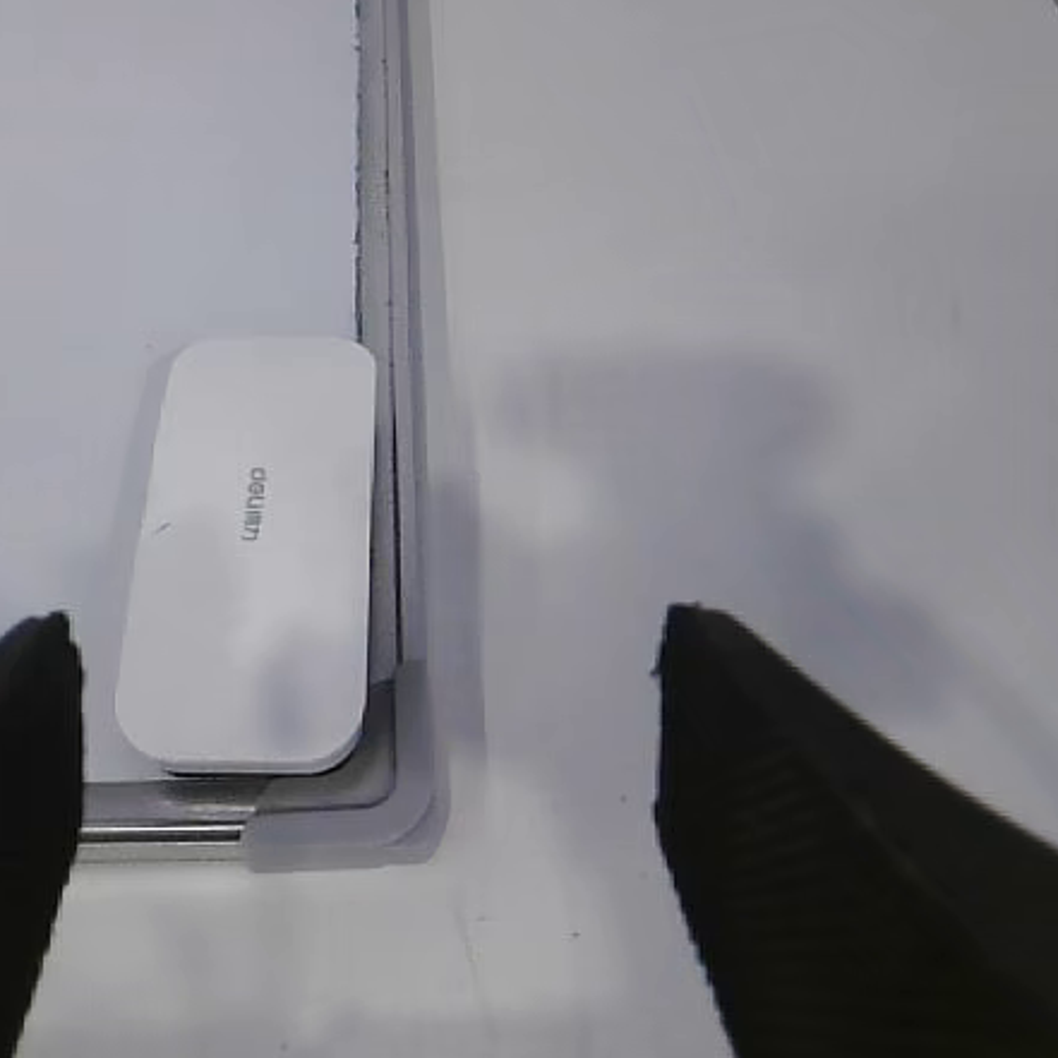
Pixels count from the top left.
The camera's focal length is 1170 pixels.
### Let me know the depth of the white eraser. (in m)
0.287 m

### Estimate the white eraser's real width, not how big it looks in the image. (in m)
0.061 m

